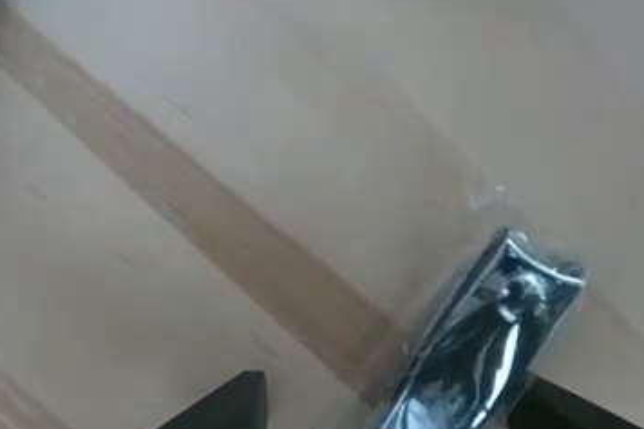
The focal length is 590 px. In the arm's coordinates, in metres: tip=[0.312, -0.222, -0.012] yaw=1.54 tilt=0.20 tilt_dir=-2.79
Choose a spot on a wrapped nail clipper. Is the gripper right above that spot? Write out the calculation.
Wrapped nail clipper: pixel (431, 415)
Where the gripper would land: (394, 398)
Gap right in the picture ≈ 0.006 m
Gap up in the picture ≈ 0.000 m
Picture right, in the arm's axes = (cos(yaw), sin(yaw)) = (cos(1.54), sin(1.54)) = (0.031, 1.000)
Picture up, in the arm's axes = (-sin(yaw), cos(yaw)) = (-1.000, 0.031)
Move = gap right · picture right + gap up · picture up = 0.006 · (0.031, 1.000) + 0.000 · (-1.000, 0.031) = (0.000, 0.006) m
Goal = tip + move = (0.312, -0.222) + (0.000, 0.006) = (0.312, -0.216) m
Length of the move = √(0.000² + 0.006²) = 0.006 m
Lined up (within 0.02 m)? 0.006 < 0.02, so yes
